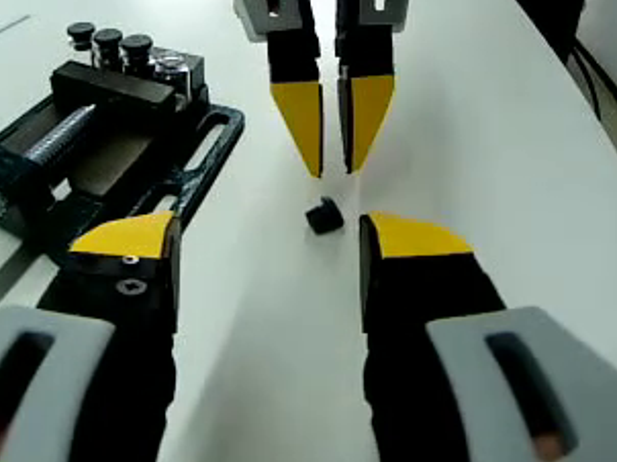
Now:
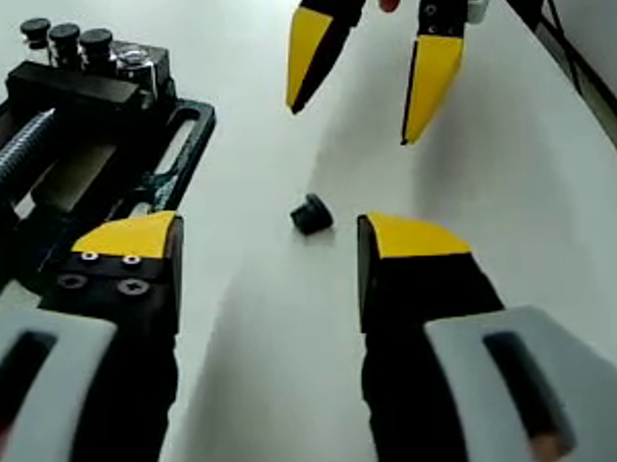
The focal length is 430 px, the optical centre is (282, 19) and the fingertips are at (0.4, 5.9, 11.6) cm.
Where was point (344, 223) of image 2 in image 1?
[351, 223]
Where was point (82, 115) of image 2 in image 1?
[120, 111]
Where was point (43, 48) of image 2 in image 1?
[88, 49]
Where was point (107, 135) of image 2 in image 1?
[142, 131]
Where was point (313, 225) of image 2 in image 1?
[326, 225]
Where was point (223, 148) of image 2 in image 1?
[249, 150]
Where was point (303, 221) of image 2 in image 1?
[316, 221]
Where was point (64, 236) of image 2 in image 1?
[93, 219]
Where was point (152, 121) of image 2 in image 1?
[184, 123]
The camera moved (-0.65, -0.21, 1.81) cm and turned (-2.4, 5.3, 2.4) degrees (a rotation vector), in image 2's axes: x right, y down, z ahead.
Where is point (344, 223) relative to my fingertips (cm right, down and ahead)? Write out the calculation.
Match in image 1: (351, 223)
Lens distortion: too large to triangulate
Depth ≈ 18.8 cm
Right of the camera ≈ 2.9 cm
Down from the camera ≈ 9.8 cm
Offset = (right, down, depth) − fingertips = (2.9, 9.8, 18.8) − (0.4, 5.9, 11.6) = (2.5, 3.9, 7.2) cm
Between the fingers? no
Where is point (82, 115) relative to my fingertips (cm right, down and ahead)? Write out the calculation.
Match in image 1: (120, 111)
Lens distortion: too large to triangulate
Depth ≈ 19.6 cm
Right of the camera ≈ -10.0 cm
Down from the camera ≈ 4.8 cm
Offset = (right, down, depth) − fingertips = (-10.0, 4.8, 19.6) − (0.4, 5.9, 11.6) = (-10.4, -1.1, 8.0) cm
Between the fingers? no
